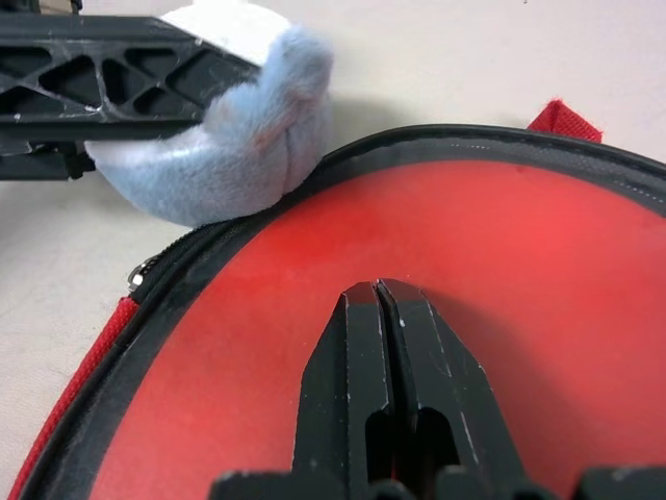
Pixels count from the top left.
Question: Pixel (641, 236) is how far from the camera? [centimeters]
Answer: 10.8 centimeters

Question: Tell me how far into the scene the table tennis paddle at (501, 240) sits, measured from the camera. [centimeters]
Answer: 11.4 centimeters

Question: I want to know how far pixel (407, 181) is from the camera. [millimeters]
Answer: 127 millimeters

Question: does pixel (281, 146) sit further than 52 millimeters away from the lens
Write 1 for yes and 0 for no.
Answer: 1

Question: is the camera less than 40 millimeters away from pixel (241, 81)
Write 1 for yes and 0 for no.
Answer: 0

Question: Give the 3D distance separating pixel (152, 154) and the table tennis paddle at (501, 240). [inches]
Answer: 3.8 inches

